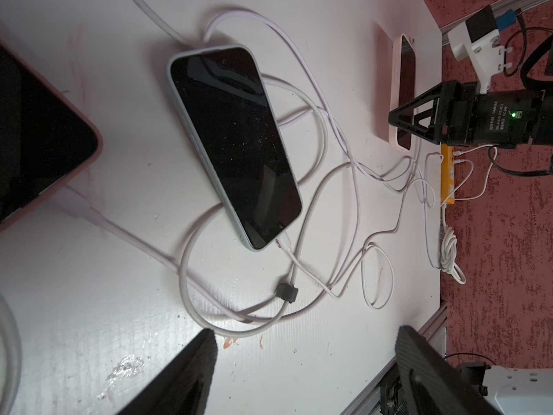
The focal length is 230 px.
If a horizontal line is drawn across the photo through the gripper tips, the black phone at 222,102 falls above it.
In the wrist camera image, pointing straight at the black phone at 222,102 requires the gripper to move up.
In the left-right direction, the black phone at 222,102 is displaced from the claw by 6.4cm to the left.
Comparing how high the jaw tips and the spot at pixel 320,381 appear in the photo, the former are higher.
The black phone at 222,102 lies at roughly 17.8cm from the camera.
